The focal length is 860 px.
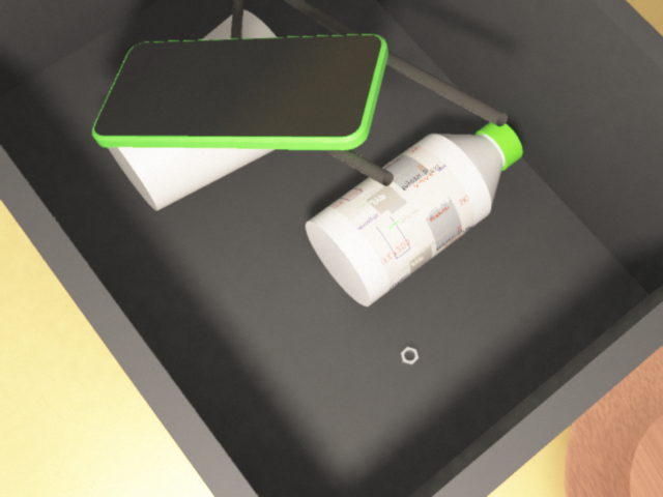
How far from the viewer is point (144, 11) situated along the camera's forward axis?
24.00 inches

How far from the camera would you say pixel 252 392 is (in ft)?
1.720

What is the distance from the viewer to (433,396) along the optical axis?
0.528 m

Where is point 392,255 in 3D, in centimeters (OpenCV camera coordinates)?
(3.5, 0.4, 49.8)

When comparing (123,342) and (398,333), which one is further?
(398,333)

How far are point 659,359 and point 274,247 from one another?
0.820ft

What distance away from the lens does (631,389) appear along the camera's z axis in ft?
1.718

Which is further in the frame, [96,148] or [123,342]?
[96,148]

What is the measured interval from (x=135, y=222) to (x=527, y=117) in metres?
0.261

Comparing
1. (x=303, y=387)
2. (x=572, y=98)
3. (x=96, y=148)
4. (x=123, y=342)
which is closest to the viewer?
(x=123, y=342)

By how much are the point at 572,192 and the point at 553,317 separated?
0.269ft

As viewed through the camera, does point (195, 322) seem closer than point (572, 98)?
No

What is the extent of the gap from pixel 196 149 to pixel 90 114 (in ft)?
0.396

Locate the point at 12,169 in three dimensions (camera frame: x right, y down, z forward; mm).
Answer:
(-143, -36, 387)

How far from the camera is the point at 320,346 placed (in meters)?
0.535

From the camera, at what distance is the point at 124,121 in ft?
1.408

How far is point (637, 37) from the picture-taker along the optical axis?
421 millimetres

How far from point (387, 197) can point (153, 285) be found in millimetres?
160

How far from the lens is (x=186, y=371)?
52.7cm

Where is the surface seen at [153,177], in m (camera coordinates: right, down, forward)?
(-0.103, -0.041, 0.499)

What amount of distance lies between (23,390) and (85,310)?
18.6 cm

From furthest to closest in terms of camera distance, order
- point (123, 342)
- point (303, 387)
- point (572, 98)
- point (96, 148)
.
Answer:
point (96, 148)
point (303, 387)
point (572, 98)
point (123, 342)

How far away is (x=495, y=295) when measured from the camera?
1.805ft
